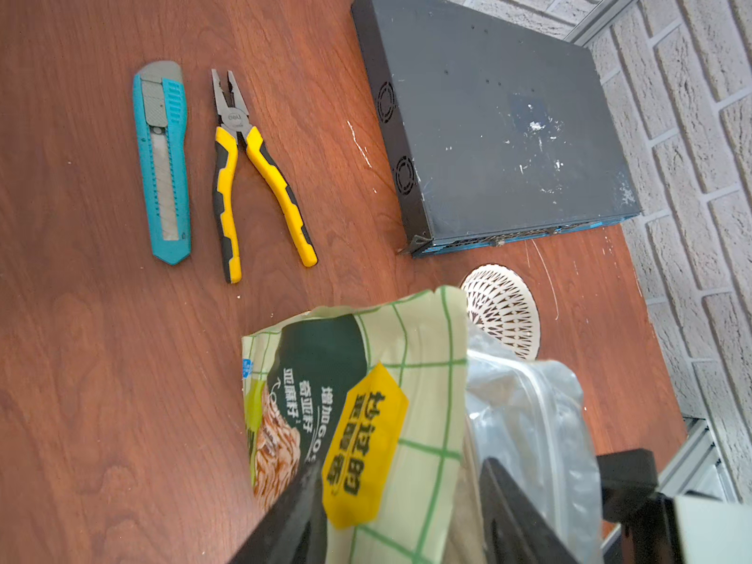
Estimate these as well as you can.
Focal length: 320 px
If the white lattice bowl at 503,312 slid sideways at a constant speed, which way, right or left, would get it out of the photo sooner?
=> Right.
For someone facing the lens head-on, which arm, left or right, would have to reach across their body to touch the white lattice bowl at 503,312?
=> Right.
